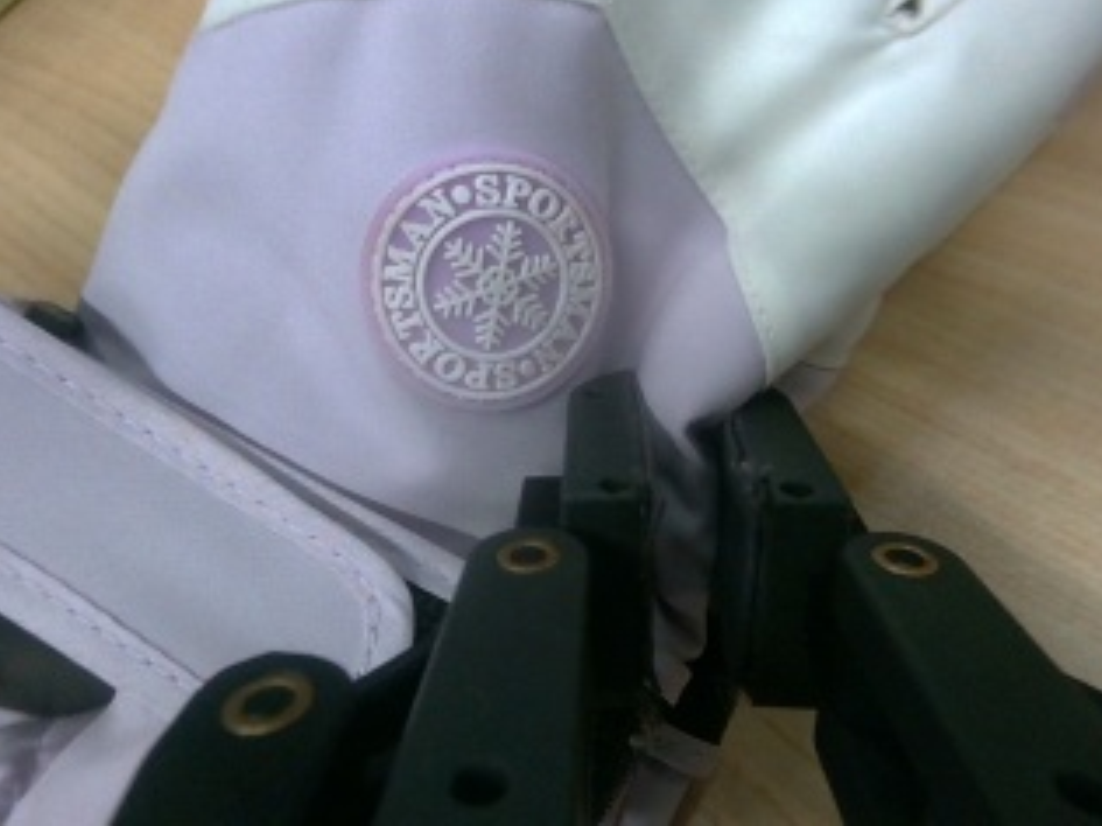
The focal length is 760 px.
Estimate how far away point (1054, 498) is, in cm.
12.0
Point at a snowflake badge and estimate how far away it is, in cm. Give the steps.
Location: (491, 281)
Edge pixels: (488, 162), (488, 400)
Apparent size = 400 − 162 = 238 px
True size ≈ 2.8 cm
Depth = focal length × true size / apparent size = 760 × 2.8 / 238 = 8.9 cm
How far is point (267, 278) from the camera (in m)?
0.093
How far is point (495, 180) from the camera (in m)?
0.086
